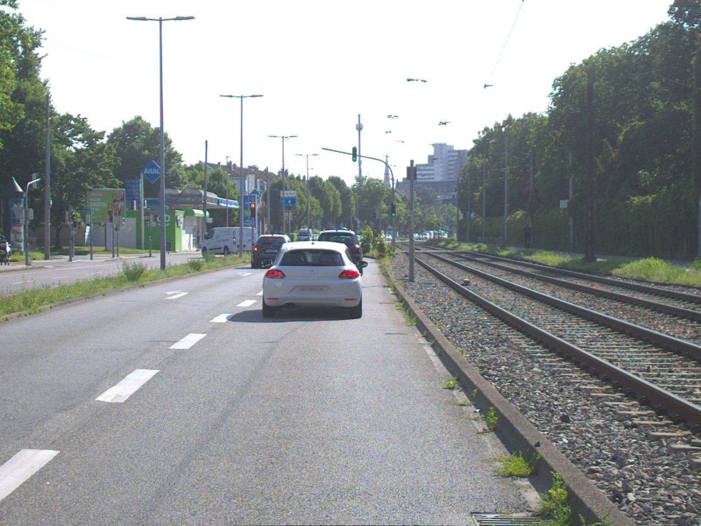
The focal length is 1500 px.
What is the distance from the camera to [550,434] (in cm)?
1104

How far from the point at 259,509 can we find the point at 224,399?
550 centimetres

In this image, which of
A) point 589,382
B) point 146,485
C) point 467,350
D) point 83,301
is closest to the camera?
point 146,485

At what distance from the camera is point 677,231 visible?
6872cm

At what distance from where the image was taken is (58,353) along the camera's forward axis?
61.0ft

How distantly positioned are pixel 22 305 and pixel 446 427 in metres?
16.2

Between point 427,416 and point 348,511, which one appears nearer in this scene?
point 348,511

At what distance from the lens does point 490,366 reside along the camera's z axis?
16.6 metres

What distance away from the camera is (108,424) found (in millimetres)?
11816

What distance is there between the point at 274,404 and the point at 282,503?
458cm

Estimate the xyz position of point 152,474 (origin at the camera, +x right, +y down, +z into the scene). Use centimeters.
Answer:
(-125, 132, 947)

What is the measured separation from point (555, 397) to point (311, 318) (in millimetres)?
13290

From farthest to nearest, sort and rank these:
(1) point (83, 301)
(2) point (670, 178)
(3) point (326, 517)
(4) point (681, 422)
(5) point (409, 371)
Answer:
(2) point (670, 178)
(1) point (83, 301)
(5) point (409, 371)
(4) point (681, 422)
(3) point (326, 517)

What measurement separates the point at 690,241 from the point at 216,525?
199 feet

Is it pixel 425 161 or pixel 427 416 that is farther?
pixel 425 161

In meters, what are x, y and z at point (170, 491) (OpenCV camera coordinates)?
(-1.07, 1.34, 8.87)

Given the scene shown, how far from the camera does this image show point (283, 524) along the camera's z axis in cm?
792

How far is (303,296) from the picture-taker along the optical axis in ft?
84.7

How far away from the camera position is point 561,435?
10.9 meters

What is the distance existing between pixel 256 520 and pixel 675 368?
9.51 meters

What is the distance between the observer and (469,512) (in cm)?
845

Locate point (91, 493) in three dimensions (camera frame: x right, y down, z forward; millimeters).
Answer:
(-1522, 1347, 8817)

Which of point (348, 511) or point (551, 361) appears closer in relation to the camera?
point (348, 511)
